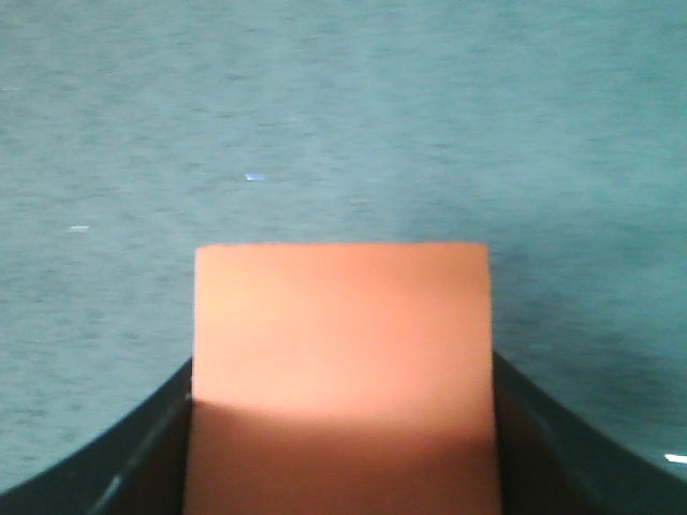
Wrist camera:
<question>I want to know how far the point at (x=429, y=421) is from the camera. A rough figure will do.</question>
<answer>Roughly 9 cm.</answer>
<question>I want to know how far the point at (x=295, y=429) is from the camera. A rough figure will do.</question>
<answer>Roughly 9 cm.</answer>
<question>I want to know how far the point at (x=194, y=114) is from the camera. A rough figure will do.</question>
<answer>Roughly 28 cm.</answer>
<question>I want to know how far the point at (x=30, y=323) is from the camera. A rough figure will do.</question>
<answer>Roughly 25 cm.</answer>
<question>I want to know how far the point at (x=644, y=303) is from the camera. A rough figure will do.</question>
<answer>Roughly 23 cm.</answer>
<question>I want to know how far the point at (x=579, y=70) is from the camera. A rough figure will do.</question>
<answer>Roughly 27 cm.</answer>
